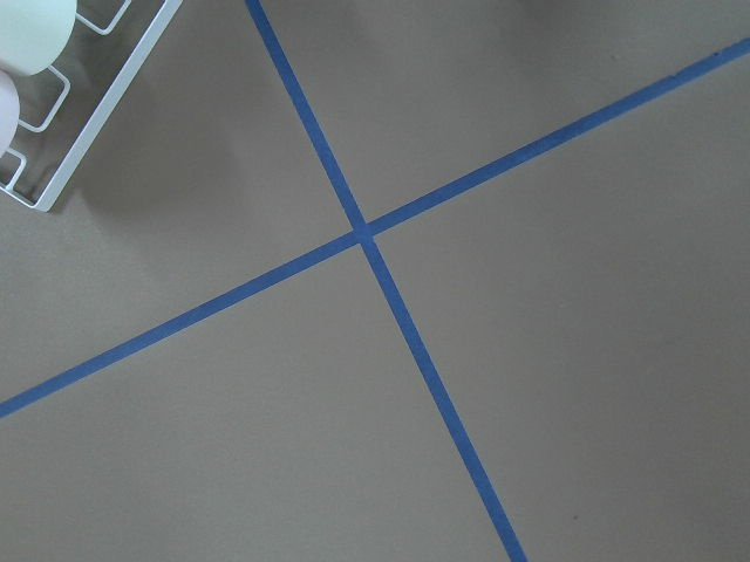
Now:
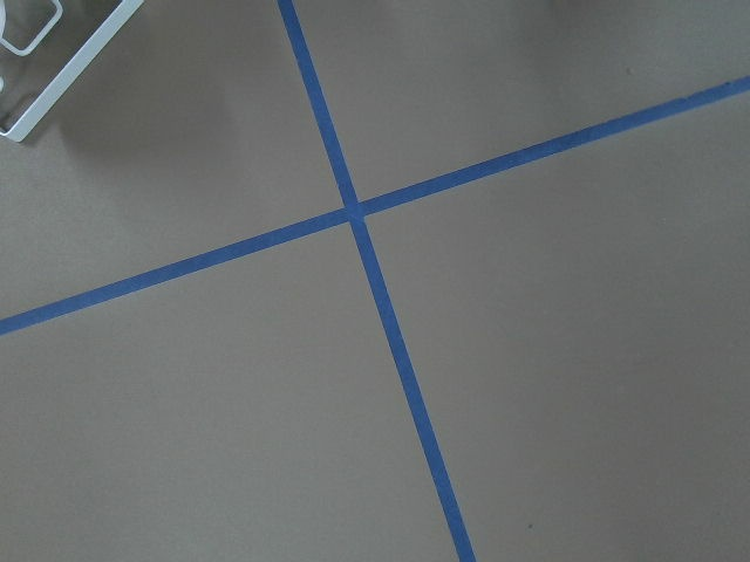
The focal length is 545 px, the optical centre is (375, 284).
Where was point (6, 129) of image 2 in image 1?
[34, 201]
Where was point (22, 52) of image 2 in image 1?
[39, 128]
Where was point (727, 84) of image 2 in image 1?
[715, 55]
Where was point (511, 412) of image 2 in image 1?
[541, 408]
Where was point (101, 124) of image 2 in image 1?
[118, 184]
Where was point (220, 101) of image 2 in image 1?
[224, 146]
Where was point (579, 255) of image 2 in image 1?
[588, 245]
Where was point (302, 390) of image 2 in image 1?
[336, 410]
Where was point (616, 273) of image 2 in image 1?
[629, 257]
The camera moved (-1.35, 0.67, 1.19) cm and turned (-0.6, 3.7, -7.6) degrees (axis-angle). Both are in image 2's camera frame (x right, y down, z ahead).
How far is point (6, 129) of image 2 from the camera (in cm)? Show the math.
In image 1: (34, 201)
Lens distortion: small
Without the rotation = (34, 201) rotated by (0.6, -3.7, 7.6) degrees = (-3, 143)
Shift in y = 143 − 129 = 14 px
Pixels from centre = 143 − 284 = -141 px
Depth = (focal length × move down − pixels from centre × move ahead) ÷ shift = (545 × 0.67 − (-141) × 1.19) ÷ 14 = (365.15 − (-167.79)) ÷ 14 = 532.94 ÷ 14 = 38.1 cm
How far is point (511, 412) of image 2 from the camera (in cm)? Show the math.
In image 1: (541, 408)
Lens distortion: small
Without the rotation = (541, 408) rotated by (0.6, -3.7, 7.6) degrees = (486, 418)
Shift in x = 486 − 511 = -25 px
Pixels from centre = 486 − 375 = 111 px
Depth = (focal length × move right − pixels from centre × move ahead) ÷ shift = (545 × (-1.35) − 111 × 1.19) ÷ (-25) = (-735.75 − 132.09) ÷ (-25) = -867.84 ÷ (-25) = 34.7 cm
